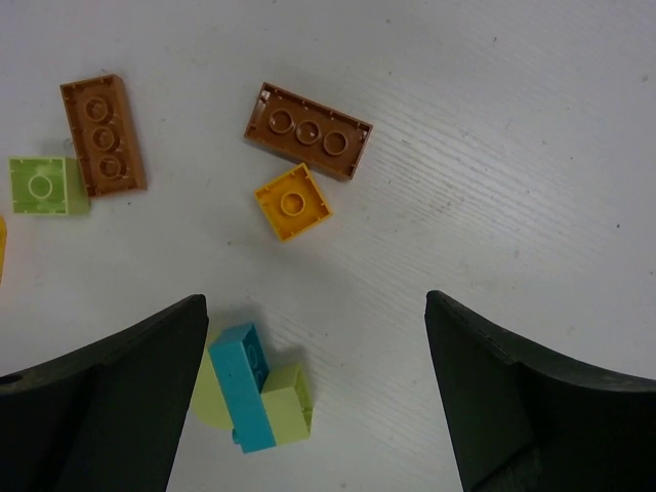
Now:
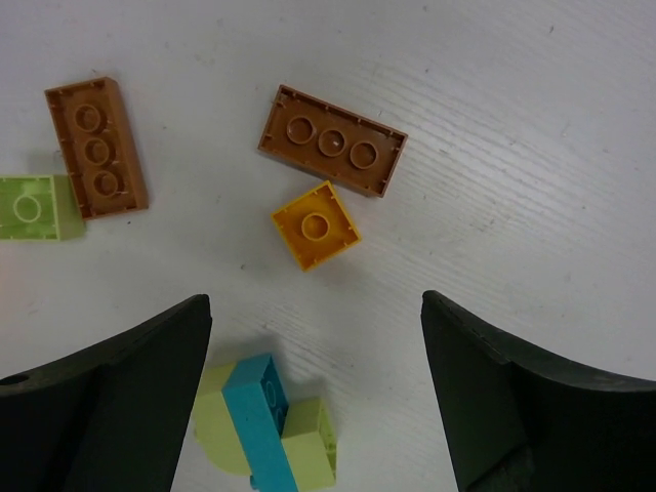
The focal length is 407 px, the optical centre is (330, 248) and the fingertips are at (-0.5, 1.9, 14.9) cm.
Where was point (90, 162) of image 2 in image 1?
[97, 147]
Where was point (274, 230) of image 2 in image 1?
[256, 205]
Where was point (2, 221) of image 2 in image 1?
[17, 198]
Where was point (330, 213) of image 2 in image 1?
[306, 192]
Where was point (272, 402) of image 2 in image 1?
[253, 363]
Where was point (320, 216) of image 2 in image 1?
[297, 194]
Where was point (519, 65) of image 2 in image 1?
[469, 69]
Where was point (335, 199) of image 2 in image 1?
[310, 179]
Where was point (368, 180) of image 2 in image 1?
[339, 165]
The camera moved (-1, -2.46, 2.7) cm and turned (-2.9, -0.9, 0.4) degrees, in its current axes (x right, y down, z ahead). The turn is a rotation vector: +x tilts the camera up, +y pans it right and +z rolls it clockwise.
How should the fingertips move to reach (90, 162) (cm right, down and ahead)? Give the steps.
Match in image 1: (97, 147)
Lens distortion: small
With the camera's turn undone = (97, 147) rotated by (2.9, 0.9, -0.4) degrees = (101, 127)
Parallax in y = 127 - 162 = -35 px
Pixels from centre = 127 - 248 = -121 px
Depth = (focal length * move down - pixels from centre * move ahead) / parallax = (407 * (-2.46) - (-121) * 2.7) / (-35) = (-1001.22 - (-326.7)) / (-35) = -674.52 / (-35) = 19.3 cm
Right of the camera = (x - centre x) * depth / focal length = (90 - 330) * 19.3 / 407 = -11.4 cm
Down from the camera = (y - centre y) * depth / focal length = (162 - 248) * 19.3 / 407 = -4.1 cm
Offset = (right, down, depth) - fingertips = (-11.4, -4.1, 19.3) - (-0.5, 1.9, 14.9) = (-10.9, -6.0, 4.4) cm
Between the fingers? no
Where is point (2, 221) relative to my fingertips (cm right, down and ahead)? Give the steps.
Match in image 1: (17, 198)
Lens distortion: small
With the camera's turn undone = (17, 198) rotated by (2.9, 0.9, -0.4) degrees = (24, 180)
Parallax in y = 180 - 221 = -41 px
Pixels from centre = 180 - 248 = -68 px
Depth = (focal length * move down - pixels from centre * move ahead) / parallax = (407 * (-2.46) - (-68) * 2.7) / (-41) = (-1001.22 - (-183.6)) / (-41) = -817.62 / (-41) = 19.9 cm
Right of the camera ~ -16.3 cm
Down from the camera ~ -1.3 cm
Offset = (right, down, depth) - fingertips = (-16.3, -1.3, 19.9) - (-0.5, 1.9, 14.9) = (-15.8, -3.2, 5.0) cm
Between the fingers? no
